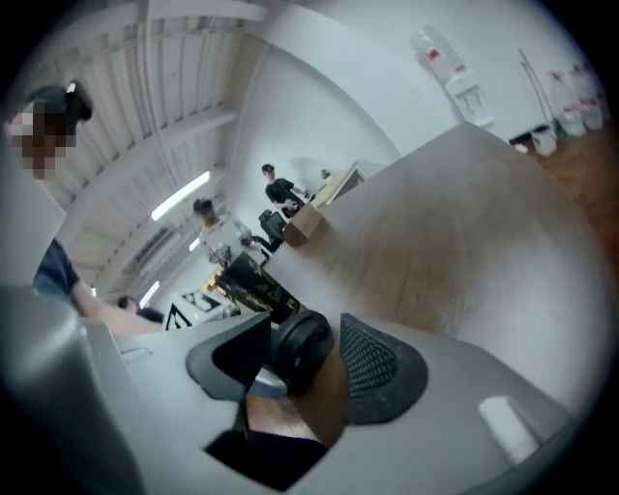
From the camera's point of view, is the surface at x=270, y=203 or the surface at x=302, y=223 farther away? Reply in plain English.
The more distant is the surface at x=270, y=203.
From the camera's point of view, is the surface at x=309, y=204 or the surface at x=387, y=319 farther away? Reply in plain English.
The more distant is the surface at x=309, y=204.
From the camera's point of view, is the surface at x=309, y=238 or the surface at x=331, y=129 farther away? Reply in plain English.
The more distant is the surface at x=331, y=129.
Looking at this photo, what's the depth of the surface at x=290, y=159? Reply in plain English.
The camera is 207.6 cm from the surface at x=290, y=159.
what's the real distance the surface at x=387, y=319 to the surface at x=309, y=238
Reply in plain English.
52.8 cm or so.
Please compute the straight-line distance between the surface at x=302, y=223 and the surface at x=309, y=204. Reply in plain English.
Roughly 13.3 cm.
